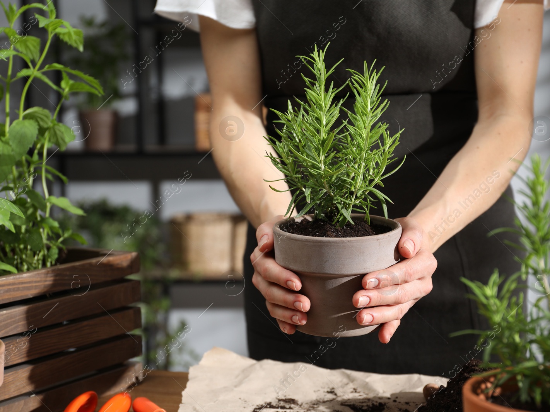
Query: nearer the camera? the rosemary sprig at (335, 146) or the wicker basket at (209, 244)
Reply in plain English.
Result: The rosemary sprig is in front.
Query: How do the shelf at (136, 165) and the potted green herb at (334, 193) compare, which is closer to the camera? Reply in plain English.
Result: That's the potted green herb.
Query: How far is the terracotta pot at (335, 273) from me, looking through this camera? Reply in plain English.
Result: It's 28.1 in away.
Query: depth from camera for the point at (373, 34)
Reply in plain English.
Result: It's about 43.8 in away.
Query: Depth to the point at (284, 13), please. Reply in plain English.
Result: The camera is 45.2 in from the point at (284, 13).
